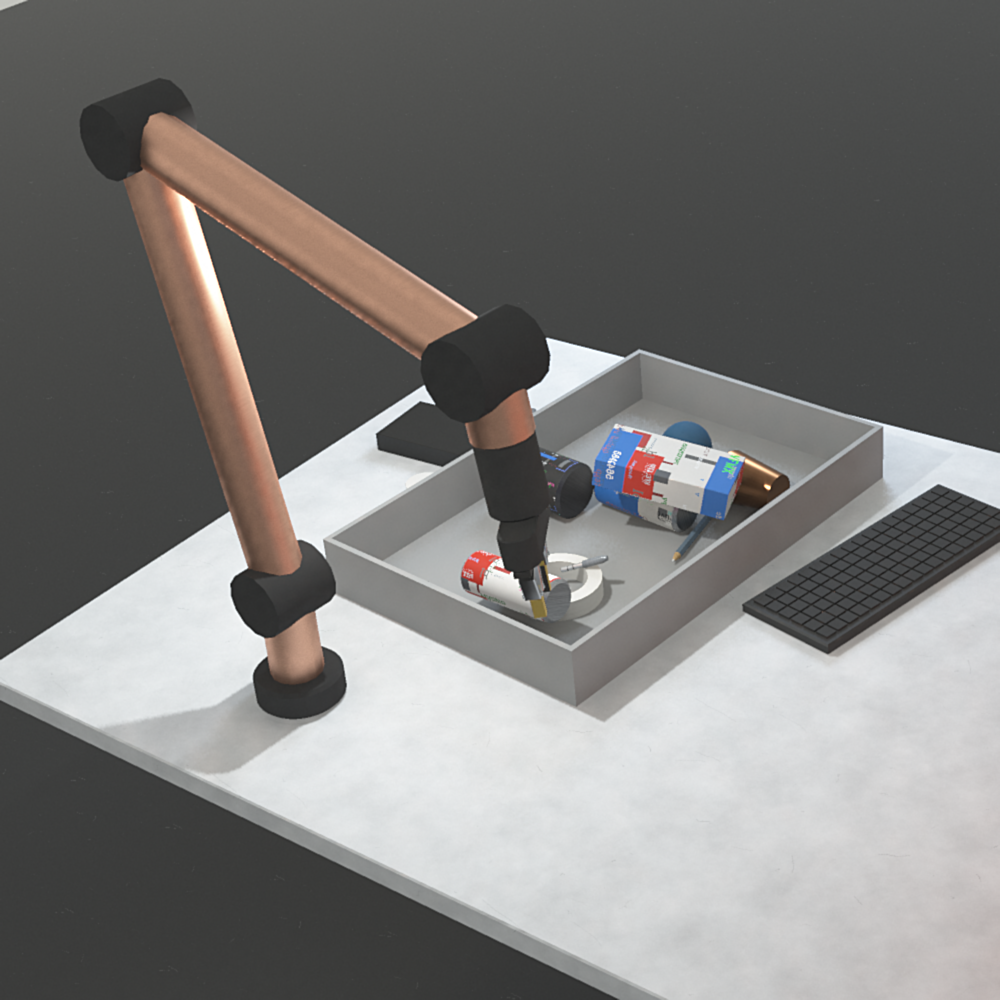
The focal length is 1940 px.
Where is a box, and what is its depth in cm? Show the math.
Pixel: (668, 471)
Opposite edges: (599, 452), (737, 489)
Span in the image = sqrt((737 - 599)**2 + (489 - 452)**2) = 143 px
Actual span ~ 17.4 cm
Distance = focal length * actual span / span in the image = 1940 * 17.4 / 143 = 236.1 cm
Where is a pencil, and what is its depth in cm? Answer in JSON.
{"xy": [691, 537], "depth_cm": 238.6}
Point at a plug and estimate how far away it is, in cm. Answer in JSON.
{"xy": [586, 563], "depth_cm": 231.5}
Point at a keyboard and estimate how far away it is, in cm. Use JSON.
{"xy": [879, 569], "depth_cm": 227.9}
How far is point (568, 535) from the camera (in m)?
2.44
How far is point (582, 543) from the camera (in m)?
2.42
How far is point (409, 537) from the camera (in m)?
2.45
